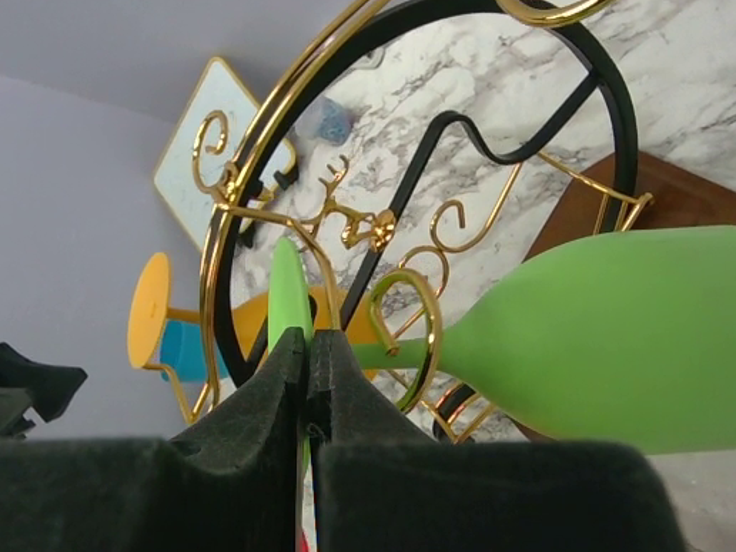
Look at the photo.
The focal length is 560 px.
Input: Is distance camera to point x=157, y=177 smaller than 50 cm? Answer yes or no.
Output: No
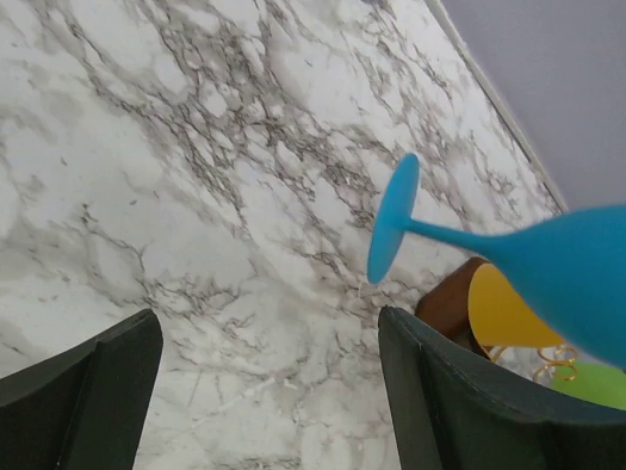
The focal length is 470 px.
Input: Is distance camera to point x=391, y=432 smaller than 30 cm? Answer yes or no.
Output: No
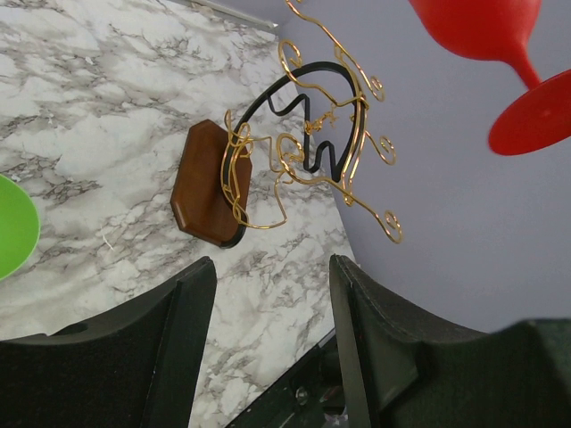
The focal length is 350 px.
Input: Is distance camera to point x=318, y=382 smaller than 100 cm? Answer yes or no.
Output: Yes
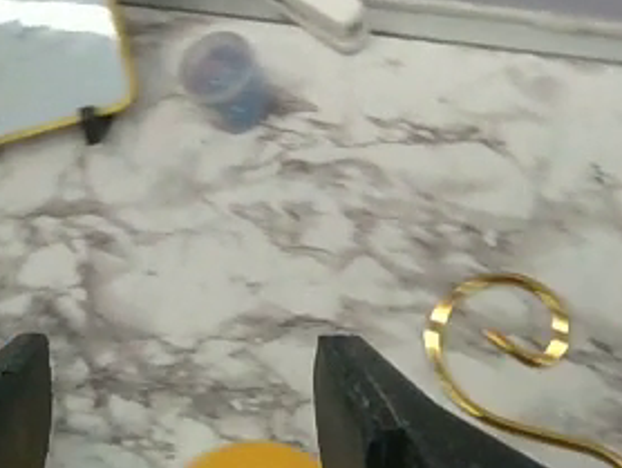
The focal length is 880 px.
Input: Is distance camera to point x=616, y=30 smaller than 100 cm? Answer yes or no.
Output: Yes
